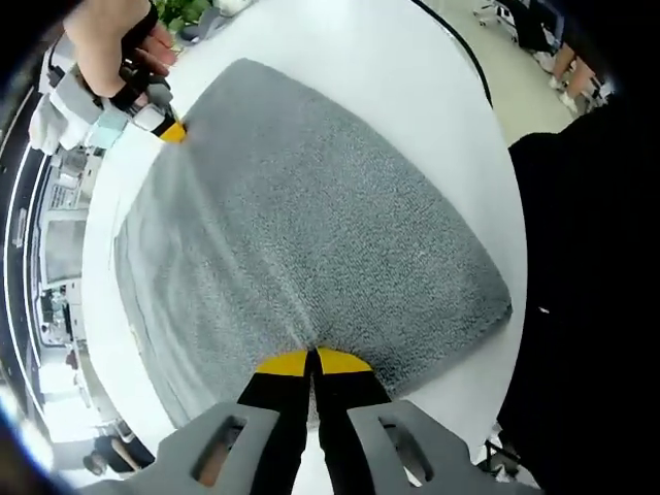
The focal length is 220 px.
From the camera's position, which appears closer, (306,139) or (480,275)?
(480,275)

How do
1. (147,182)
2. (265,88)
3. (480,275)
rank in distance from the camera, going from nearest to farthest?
(480,275) < (265,88) < (147,182)

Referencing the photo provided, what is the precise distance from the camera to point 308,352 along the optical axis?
10.4cm

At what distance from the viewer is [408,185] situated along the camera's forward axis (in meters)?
0.11

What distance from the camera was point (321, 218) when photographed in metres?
0.12

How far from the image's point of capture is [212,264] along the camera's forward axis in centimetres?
14.7

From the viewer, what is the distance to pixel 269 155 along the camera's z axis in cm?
13.9

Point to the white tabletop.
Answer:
[411, 72]

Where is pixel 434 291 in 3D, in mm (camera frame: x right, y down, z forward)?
(56, 20, 97)

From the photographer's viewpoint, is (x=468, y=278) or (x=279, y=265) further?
(x=279, y=265)

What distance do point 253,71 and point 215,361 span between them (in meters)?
0.29

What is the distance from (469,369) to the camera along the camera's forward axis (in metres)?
0.09

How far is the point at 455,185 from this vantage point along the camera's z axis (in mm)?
102

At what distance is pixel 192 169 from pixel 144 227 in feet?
0.38

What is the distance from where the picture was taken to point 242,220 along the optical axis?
141 mm

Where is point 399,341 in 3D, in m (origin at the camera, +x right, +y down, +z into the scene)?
(0.040, 0.046, 0.099)

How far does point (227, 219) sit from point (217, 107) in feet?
0.48

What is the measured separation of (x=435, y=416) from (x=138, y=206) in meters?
0.40
